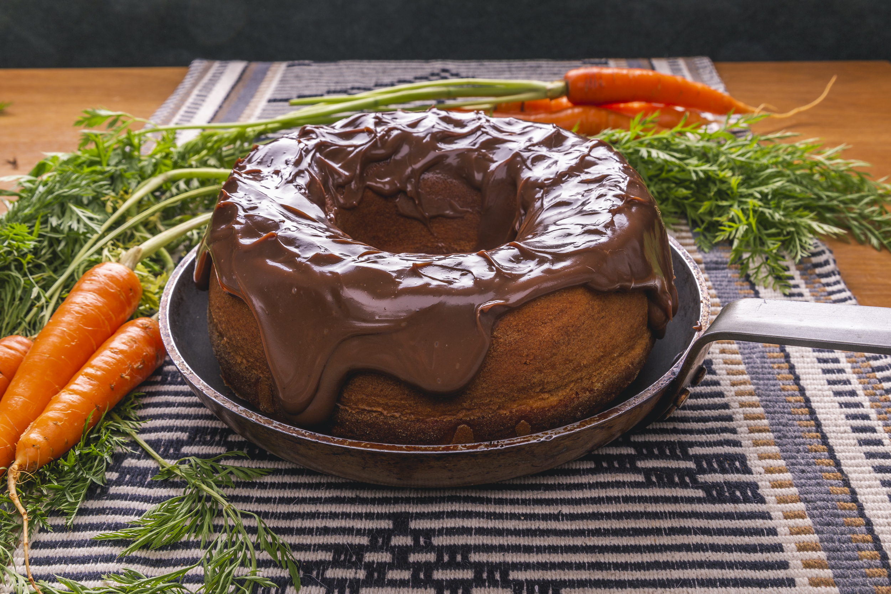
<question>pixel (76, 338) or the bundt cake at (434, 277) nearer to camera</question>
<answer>The nearer one is the bundt cake at (434, 277).</answer>
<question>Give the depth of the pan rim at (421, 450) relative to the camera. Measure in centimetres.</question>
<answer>I'd estimate 36.9 centimetres.</answer>
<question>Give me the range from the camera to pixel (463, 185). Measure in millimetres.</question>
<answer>496 millimetres from the camera.</answer>
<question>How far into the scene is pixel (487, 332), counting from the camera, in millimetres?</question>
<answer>381 millimetres or so.</answer>
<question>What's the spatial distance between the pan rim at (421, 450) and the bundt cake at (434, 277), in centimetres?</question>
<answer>About 7.6 centimetres apart.</answer>
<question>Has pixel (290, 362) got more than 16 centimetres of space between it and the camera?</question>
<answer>yes</answer>
